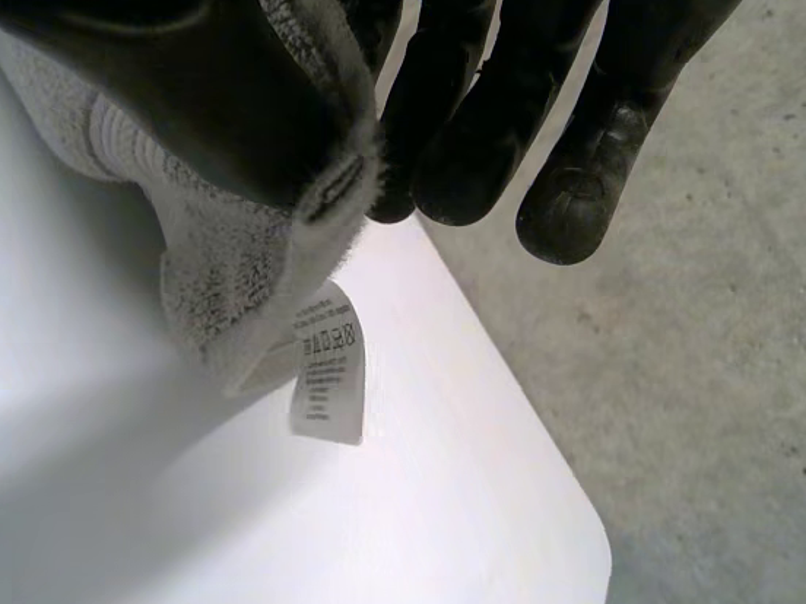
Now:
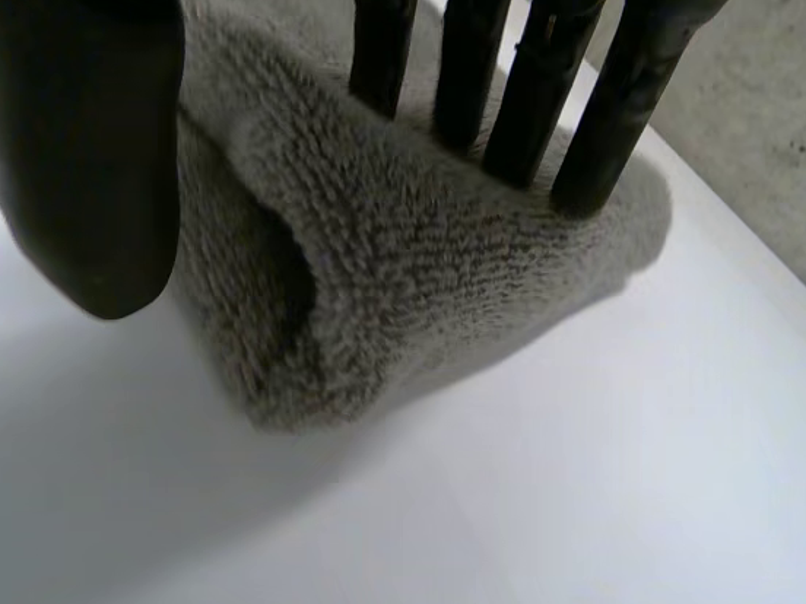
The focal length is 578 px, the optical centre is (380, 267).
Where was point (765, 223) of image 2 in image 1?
[441, 238]
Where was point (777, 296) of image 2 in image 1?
[419, 292]
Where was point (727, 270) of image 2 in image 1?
[376, 266]
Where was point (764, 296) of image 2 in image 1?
[402, 290]
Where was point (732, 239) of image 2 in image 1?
[401, 245]
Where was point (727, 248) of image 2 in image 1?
[390, 251]
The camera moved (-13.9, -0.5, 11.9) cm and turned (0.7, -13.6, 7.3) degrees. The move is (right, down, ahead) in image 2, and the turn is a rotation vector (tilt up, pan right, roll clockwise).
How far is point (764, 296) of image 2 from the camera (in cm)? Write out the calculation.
Match in image 1: (402, 290)
Lens distortion: small
Corrected for the turn = (402, 290) rotated by (-0.7, 13.6, -7.3) degrees = (546, 286)
Shift in x = 546 - 764 = -218 px
Pixels from centre = 546 - 380 = 166 px
Depth = (focal length × move right - pixels from centre × move ahead) / shift = (578 × (-13.9) - 166 × 11.9) / (-218) = (-8034.2 - 1975.4) / (-218) = -10009.6 / (-218) = 45.9 cm
